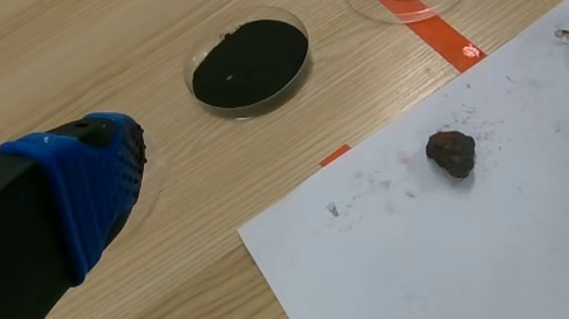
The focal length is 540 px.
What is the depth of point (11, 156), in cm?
8.3
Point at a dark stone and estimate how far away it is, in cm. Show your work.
Position in the image: (450, 149)
Edge pixels: (427, 154), (473, 154)
Apparent size = 473 - 427 = 46 px
Real size: about 2.4 cm
Depth = focal length * real size / apparent size = 540 * 2.4 / 46 = 28.2 cm
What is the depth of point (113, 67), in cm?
40.2
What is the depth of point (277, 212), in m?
0.304
